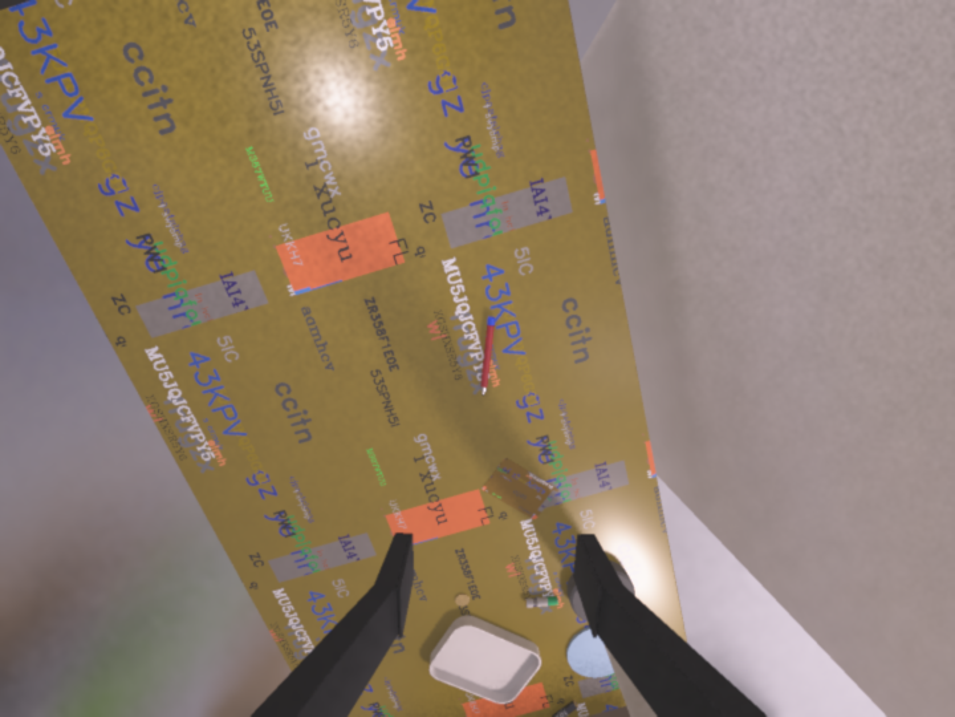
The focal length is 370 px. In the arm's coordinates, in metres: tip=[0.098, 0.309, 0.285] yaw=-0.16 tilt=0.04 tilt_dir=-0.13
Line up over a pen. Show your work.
Pen: at (487, 353)
Going straight down, the gripper lands at: (471, 365)
Error right in the picture ≈ 0.019 m
Error up in the picture ≈ 0.016 m
Picture right, in the arm's axes = (cos(yaw), sin(yaw)) = (cos(-0.16), sin(-0.16)) = (0.987, -0.159)
Picture up, in the arm's axes = (-sin(yaw), cos(yaw)) = (0.159, 0.987)
Move = error right × picture right + error up × picture up = 0.019 × (0.987, -0.159) + 0.016 × (0.159, 0.987) = (0.021, 0.013) m
Goal = tip + move = (0.098, 0.309) + (0.021, 0.013) = (0.119, 0.322) m
Length of the move = √(0.021² + 0.013²) = 0.025 m
Lined up before moving (within 0.02 m)? 0.025 ≥ 0.02, so no
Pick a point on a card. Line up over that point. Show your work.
Card: at (520, 489)
Going straight down, the gripper lands at: (471, 365)
Error right in the picture ≈ 0.065 m
Error up in the picture ≈ -0.165 m
Picture right, in the arm's axes = (cos(yaw), sin(yaw)) = (cos(-0.16), sin(-0.16)) = (0.987, -0.159)
Picture up, in the arm's axes = (-sin(yaw), cos(yaw)) = (0.159, 0.987)
Move = error right × picture right + error up × picture up = 0.065 × (0.987, -0.159) + (-0.165) × (0.159, 0.987) = (0.038, -0.173) m
Goal = tip + move = (0.098, 0.309) + (0.038, -0.173) = (0.136, 0.136) m
Length of the move = √(0.038² + (-0.173)²) = 0.177 m
Lined up before moving (within 0.02 m)? 0.177 ≥ 0.02, so no
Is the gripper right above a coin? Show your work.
Coin: at (462, 599)
Going straight down, the gripper lands at: (471, 365)
Error right in the picture ≈ -0.010 m
Error up in the picture ≈ -0.336 m
Picture right, in the arm's axes = (cos(yaw), sin(yaw)) = (cos(-0.16), sin(-0.16)) = (0.987, -0.159)
Picture up, in the arm's axes = (-sin(yaw), cos(yaw)) = (0.159, 0.987)
Move = error right × picture right + error up × picture up = -0.010 × (0.987, -0.159) + (-0.336) × (0.159, 0.987) = (-0.063, -0.330) m
Goal = tip + move = (0.098, 0.309) + (-0.063, -0.330) = (0.035, -0.021) m
Length of the move = √((-0.063)² + (-0.330)²) = 0.336 m
Lined up (within 0.02 m)? 0.336 ≥ 0.02, so no
